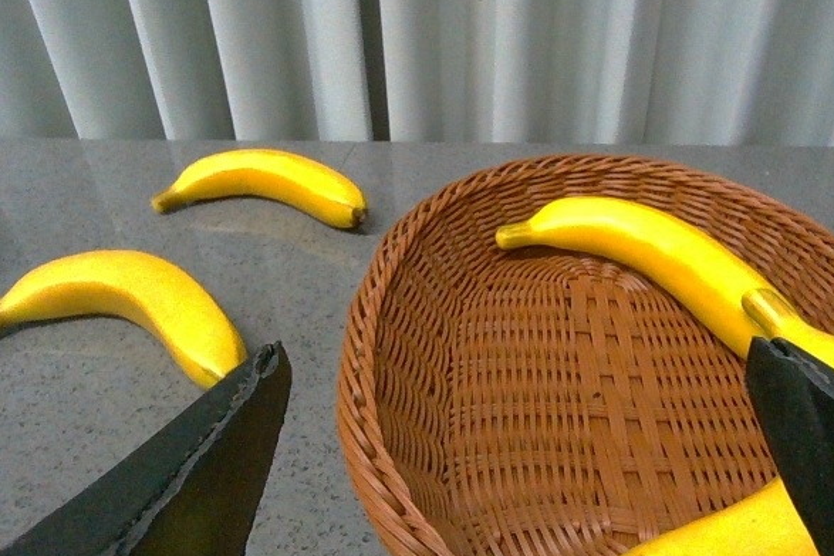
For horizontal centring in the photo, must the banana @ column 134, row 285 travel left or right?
right

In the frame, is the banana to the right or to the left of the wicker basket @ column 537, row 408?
left

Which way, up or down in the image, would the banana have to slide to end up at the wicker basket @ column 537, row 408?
down

